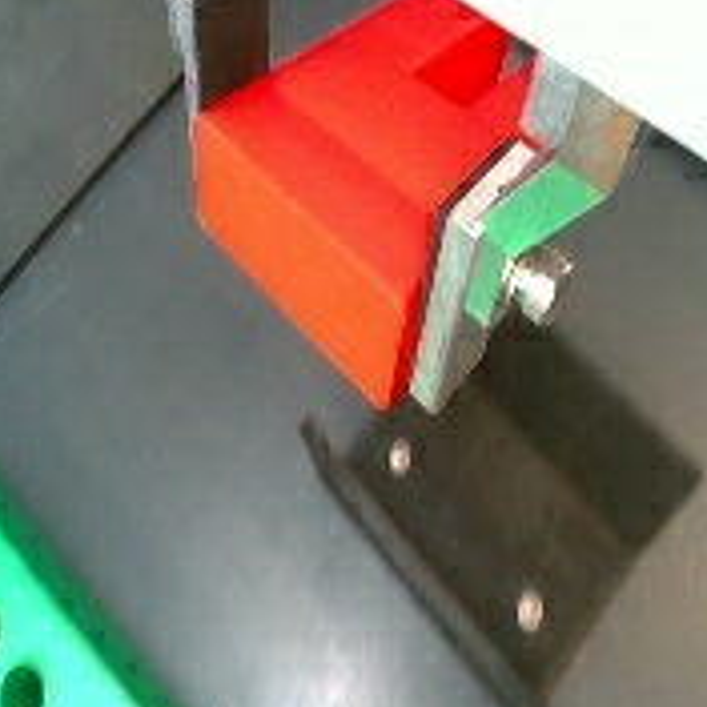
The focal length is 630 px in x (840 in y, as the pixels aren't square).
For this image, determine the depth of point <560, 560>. Roughly 28.7 cm.
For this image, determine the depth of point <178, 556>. Roughly 31.0 cm.
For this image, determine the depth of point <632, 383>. Roughly 31.5 cm.
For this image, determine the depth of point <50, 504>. Roughly 32.3 cm.
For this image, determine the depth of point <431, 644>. Roughly 28.9 cm.
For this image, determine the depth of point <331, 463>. Roughly 25.0 cm.
